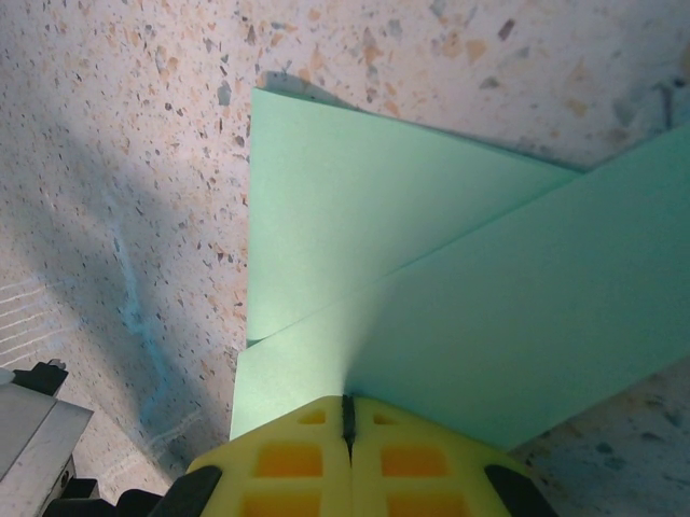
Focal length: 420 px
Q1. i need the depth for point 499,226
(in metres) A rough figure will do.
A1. The depth is 0.06 metres.

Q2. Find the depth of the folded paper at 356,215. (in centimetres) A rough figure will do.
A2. Estimated at 8 centimetres.

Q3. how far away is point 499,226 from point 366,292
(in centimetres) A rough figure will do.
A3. 3 centimetres

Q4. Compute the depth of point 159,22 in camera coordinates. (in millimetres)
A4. The camera is 93 millimetres from point 159,22.

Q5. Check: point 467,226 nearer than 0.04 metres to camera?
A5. No

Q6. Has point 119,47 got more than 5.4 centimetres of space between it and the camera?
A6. Yes

